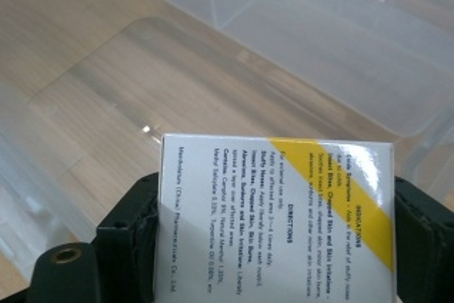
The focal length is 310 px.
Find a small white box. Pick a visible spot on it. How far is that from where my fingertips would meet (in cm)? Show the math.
Where the fingertips would meet: at (265, 189), depth ≈ 11.2 cm
Small white box: at (276, 236), depth ≈ 7.8 cm
Forward = object depth - fingertip depth = 7.8 - 11.2 = -3.4 cm
Right of the fingertips ≈ 0.0 cm
Down from the fingertips ≈ 1.0 cm
Distance = √(forward² + right² + down²) = √((-3.4)² + 0.0² + 1.0²) = 3.5 cm
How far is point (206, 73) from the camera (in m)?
0.293
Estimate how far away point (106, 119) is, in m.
0.277
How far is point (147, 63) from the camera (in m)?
0.304
